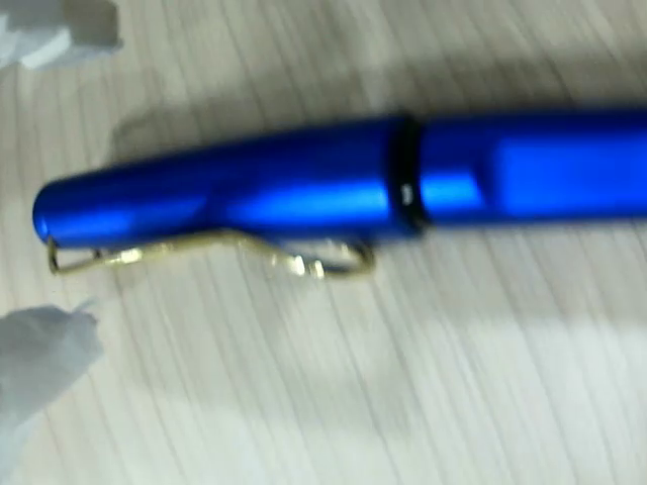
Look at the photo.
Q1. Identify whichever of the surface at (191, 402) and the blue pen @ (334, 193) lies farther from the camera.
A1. The surface at (191, 402)

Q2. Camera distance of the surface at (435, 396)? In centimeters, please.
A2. 6.1 cm

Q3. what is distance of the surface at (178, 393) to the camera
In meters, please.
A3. 0.079 m

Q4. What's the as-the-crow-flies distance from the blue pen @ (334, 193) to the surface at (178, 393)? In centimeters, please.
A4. 4.1 cm

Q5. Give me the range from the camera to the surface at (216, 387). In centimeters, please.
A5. 7.6 cm

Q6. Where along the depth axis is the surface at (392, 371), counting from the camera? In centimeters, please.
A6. 6.3 cm

